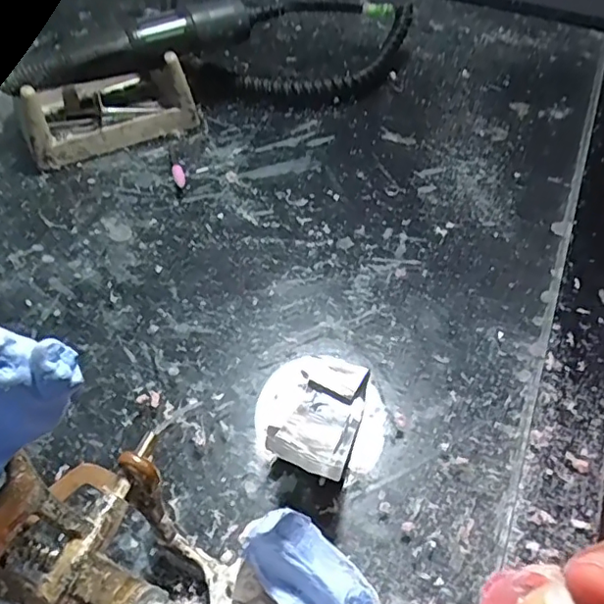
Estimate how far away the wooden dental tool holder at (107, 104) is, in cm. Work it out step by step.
Opposite edges: (22, 134), (189, 86)
Actual size: about 10.5 cm
Size in the image = sqrt((189 - 22)^2 + (134 - 86)^2) = 174 px
Focal length: about 560 px
Distance from the camera = focal length * actual size / size in the image = 560 * 10.5 / 174 = 33.8 cm
